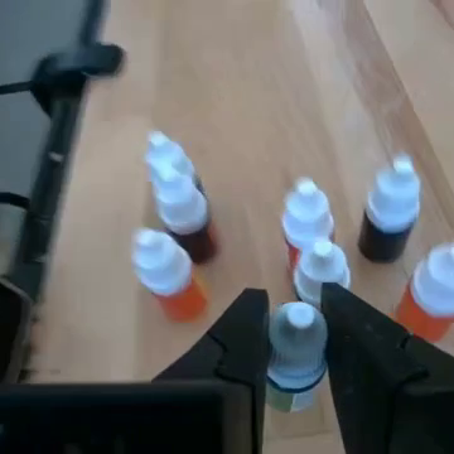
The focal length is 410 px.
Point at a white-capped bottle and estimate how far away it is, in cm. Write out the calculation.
Pixel: (320, 269)
Endpoints: (295, 286), (345, 256)
Size in the image = sqrt((345 - 295)^2 + (286 - 256)^2) = 58 px
Actual size ≈ 1.8 cm
Depth = focal length * actual size / size in the image = 410 * 1.8 / 58 = 12.7 cm
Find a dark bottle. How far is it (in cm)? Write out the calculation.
Pixel: (394, 199)
Endpoints: (368, 203), (418, 215)
Size in the image = sqrt((418 - 368)^2 + (215 - 203)^2) = 51 px
Actual size ≈ 1.8 cm
Depth = focal length * actual size / size in the image = 410 * 1.8 / 51 = 14.5 cm
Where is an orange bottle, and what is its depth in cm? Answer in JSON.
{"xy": [438, 294], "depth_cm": 12.0}
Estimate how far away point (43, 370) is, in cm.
15.7
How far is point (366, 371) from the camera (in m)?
0.070
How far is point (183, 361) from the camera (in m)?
0.065
